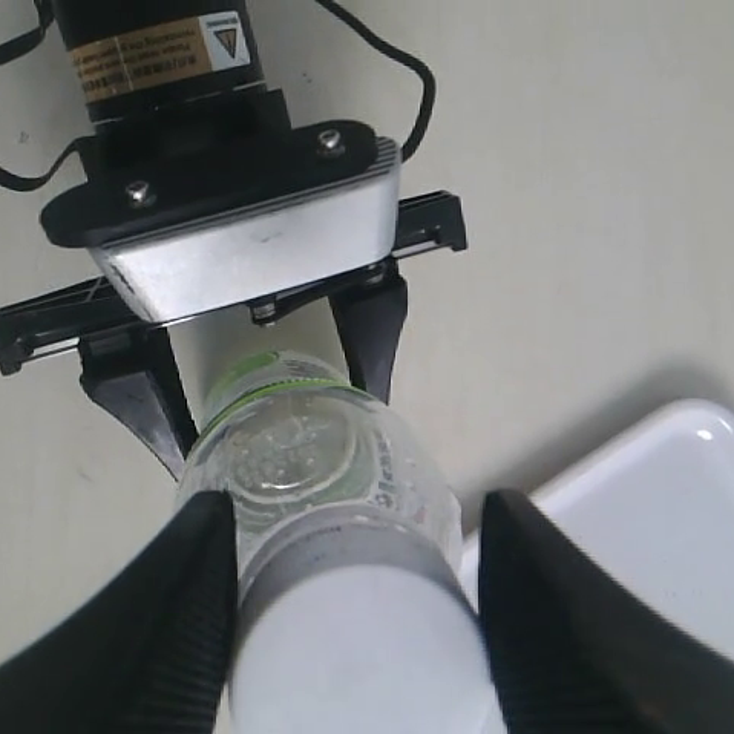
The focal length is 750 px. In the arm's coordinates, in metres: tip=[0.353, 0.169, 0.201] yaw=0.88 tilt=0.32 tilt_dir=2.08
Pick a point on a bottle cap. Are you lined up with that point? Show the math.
Bottle cap: pixel (354, 642)
Going straight down, the gripper lands at: (361, 549)
Gap right in the picture ≈ -0.004 m
Gap up in the picture ≈ -0.005 m
Picture right, in the arm's axes = (cos(yaw), sin(yaw)) = (cos(0.88), sin(0.88)) = (0.637, 0.771)
Picture up, in the arm's axes = (-sin(yaw), cos(yaw)) = (-0.771, 0.637)
Move = gap right * picture right + gap up * picture up = -0.004 * (0.637, 0.771) + (-0.005) * (-0.771, 0.637) = (0.001, -0.006) m
New position = tip + move = (0.353, 0.169) + (0.001, -0.006) = (0.354, 0.163) m
Distance to move = sqrt(0.001^2 + (-0.006)^2) = 0.006 m
Lined up (within 0.02 m)? 0.006 < 0.02, so yes
